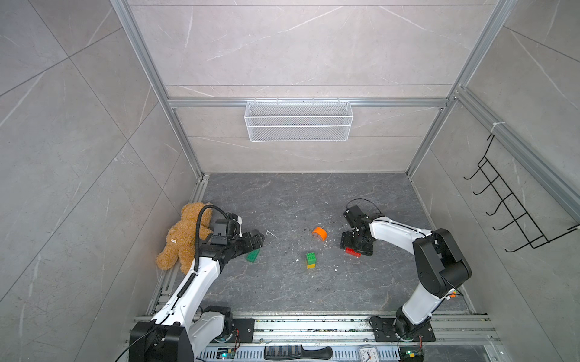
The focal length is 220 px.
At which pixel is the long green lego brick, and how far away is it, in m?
(252, 256), 0.908 m
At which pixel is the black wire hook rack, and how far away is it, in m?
(533, 238), 0.594 m
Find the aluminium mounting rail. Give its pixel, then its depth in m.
(463, 329), 0.766 m
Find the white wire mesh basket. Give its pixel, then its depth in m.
(264, 125), 0.955 m
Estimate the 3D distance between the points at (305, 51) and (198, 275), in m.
0.805
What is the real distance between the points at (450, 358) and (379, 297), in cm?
25.7
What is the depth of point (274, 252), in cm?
93.7
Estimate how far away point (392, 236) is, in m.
0.603
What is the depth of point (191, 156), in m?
1.145
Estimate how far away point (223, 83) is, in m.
0.891
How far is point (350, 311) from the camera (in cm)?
80.4
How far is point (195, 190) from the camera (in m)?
1.226
